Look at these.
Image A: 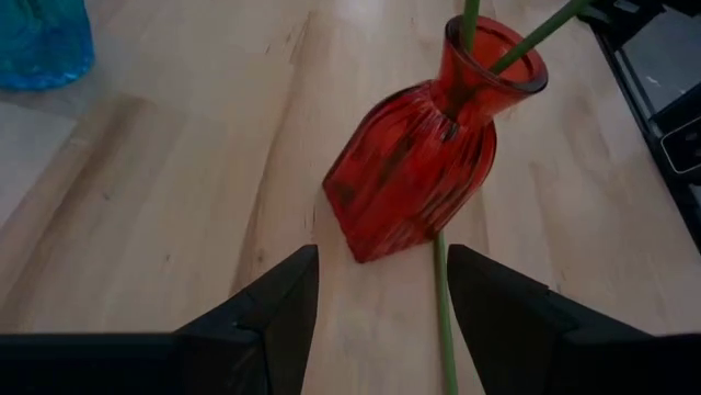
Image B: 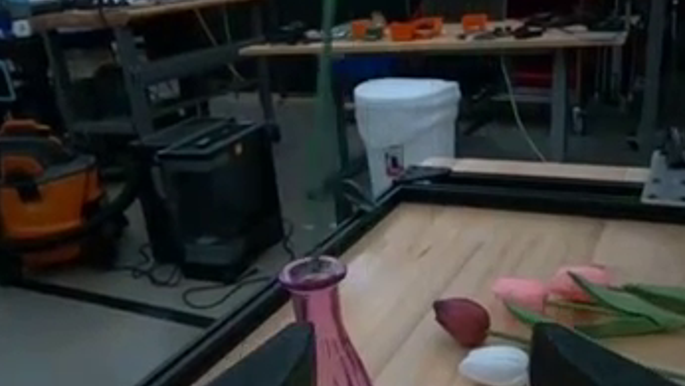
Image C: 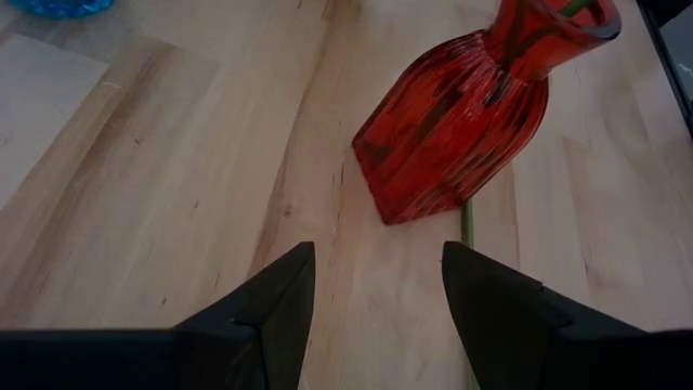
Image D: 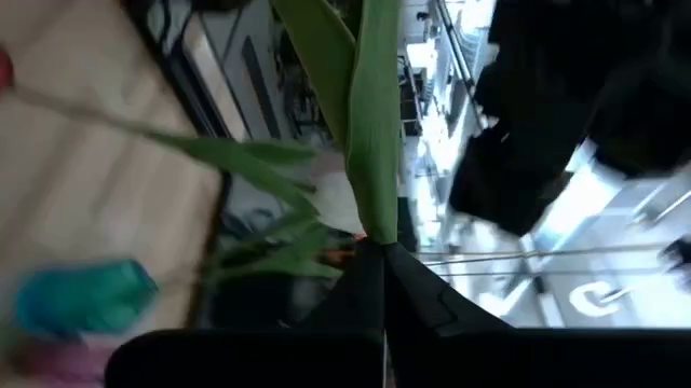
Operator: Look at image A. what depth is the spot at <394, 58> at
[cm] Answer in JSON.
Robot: {"value_cm": 27.7}
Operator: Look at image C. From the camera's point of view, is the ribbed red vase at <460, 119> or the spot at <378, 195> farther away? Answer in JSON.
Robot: {"value": "spot at <378, 195>"}
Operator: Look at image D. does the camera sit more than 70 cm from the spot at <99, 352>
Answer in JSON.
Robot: {"value": false}
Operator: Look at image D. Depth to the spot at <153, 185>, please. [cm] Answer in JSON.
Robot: {"value_cm": 48.8}
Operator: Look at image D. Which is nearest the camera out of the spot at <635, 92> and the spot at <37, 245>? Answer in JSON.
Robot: {"value": "spot at <635, 92>"}
